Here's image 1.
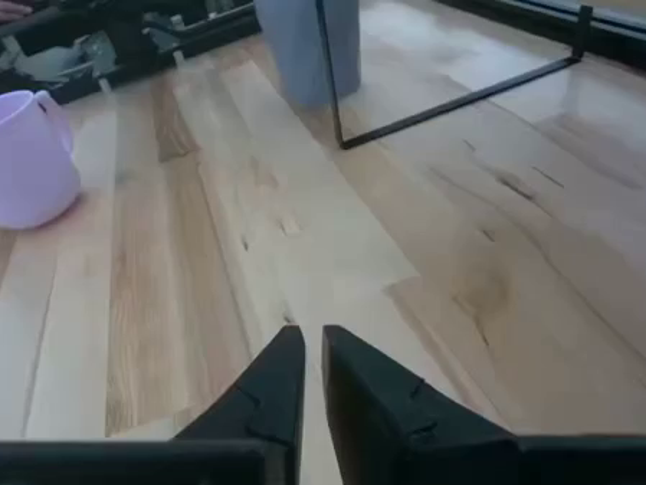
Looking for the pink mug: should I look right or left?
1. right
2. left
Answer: 2.
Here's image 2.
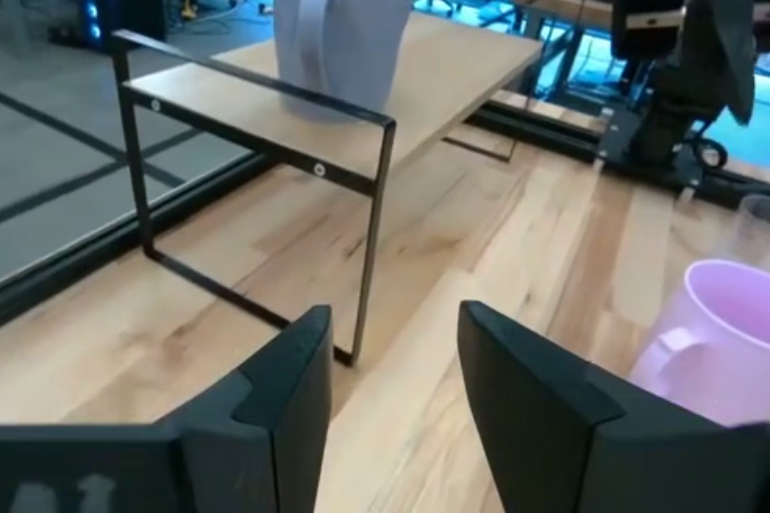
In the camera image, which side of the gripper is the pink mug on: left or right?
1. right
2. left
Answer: 1.
